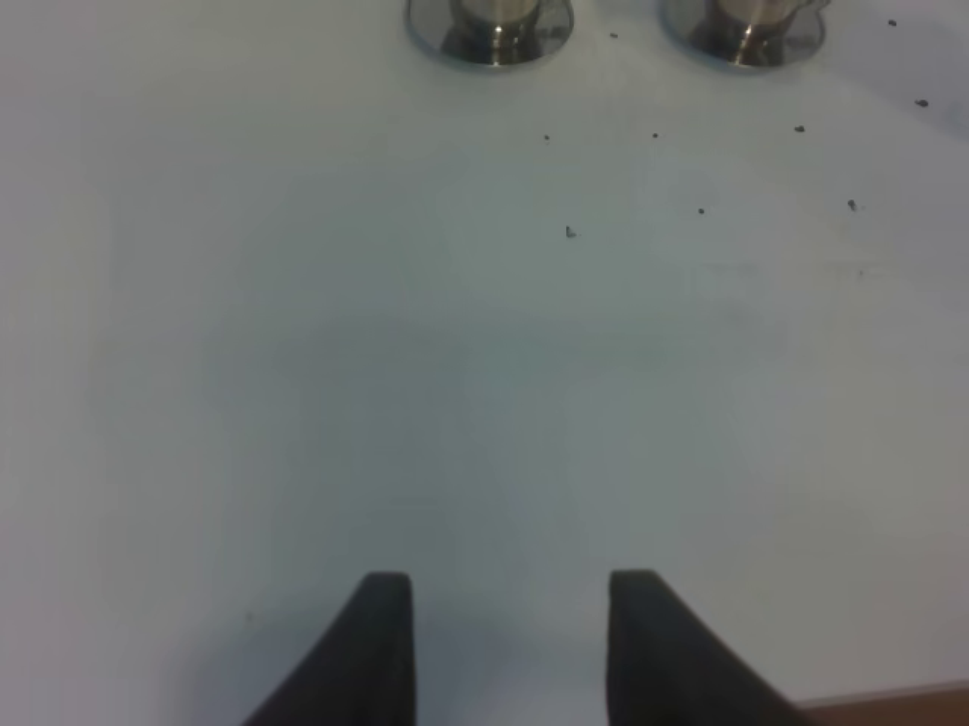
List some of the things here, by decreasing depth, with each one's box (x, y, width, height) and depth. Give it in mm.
shiny metal stand: [663, 0, 167, 68]; 529 mm
shiny metal stand: [407, 0, 167, 68]; 522 mm

